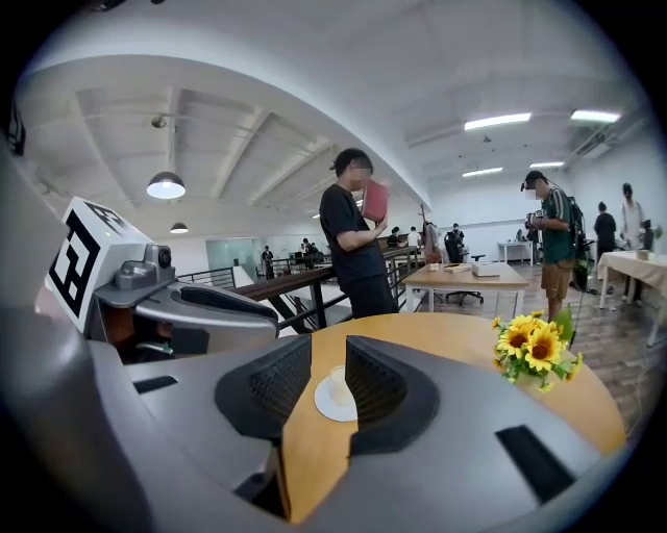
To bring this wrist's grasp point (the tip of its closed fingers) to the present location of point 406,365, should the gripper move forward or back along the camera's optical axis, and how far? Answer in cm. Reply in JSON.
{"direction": "back", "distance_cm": 4.2}

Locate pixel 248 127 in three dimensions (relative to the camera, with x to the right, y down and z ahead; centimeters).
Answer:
(-156.3, -258.8, 224.1)

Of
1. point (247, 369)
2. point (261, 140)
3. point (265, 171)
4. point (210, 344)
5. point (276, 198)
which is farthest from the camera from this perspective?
point (276, 198)

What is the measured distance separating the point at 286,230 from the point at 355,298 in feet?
20.614

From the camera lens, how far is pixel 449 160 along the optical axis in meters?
3.488

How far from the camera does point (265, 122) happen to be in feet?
7.664

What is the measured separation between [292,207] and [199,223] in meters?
3.754

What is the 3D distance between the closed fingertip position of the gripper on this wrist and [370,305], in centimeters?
76.9

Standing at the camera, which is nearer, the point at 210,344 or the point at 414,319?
the point at 210,344

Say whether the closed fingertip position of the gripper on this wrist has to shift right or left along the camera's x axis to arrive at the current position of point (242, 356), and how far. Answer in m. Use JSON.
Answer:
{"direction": "left", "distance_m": 0.039}

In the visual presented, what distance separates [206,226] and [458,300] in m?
7.439

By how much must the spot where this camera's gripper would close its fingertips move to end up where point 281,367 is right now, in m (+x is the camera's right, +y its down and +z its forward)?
(-0.021, 0.007, -0.028)

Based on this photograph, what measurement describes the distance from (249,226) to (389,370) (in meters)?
6.945

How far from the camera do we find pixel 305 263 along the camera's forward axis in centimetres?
548.5

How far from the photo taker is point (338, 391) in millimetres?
319

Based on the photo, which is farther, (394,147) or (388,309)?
(394,147)

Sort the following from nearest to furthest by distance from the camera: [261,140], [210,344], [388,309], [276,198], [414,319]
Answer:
[210,344] < [414,319] < [388,309] < [261,140] < [276,198]

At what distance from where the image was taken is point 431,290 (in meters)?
1.920

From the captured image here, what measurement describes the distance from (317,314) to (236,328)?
847mm

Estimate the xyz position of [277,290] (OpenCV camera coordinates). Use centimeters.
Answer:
(-24.8, 12.9, 71.1)

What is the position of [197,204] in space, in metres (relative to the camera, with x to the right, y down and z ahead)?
(-4.749, -2.101, 4.444)

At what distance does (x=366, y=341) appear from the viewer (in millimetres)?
93

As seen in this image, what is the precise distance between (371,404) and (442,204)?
21.170ft

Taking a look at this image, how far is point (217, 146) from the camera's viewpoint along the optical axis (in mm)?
2573

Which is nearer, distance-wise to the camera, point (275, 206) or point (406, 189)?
point (406, 189)

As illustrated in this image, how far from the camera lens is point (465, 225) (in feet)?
13.994

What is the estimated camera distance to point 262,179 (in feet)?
14.685
